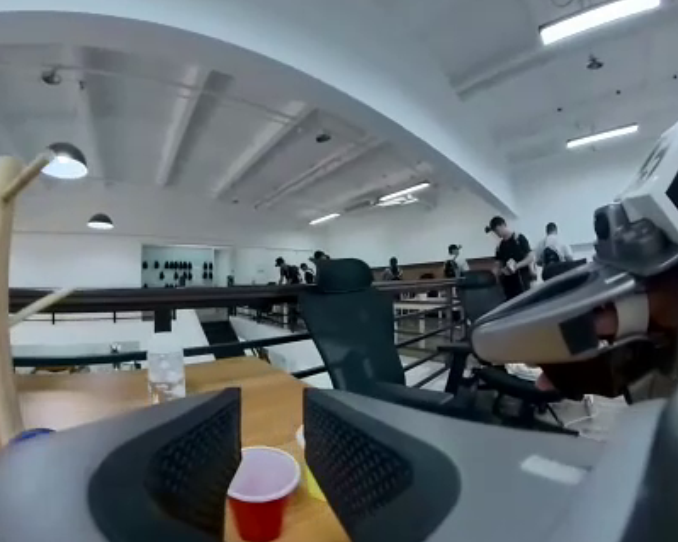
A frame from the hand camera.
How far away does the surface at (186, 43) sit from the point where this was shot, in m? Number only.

0.800

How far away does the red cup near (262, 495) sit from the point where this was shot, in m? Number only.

0.168

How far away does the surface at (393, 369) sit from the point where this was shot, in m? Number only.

1.122

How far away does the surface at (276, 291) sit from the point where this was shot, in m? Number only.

1.035

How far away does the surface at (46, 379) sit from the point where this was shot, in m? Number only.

0.327

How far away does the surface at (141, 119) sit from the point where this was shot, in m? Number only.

2.797

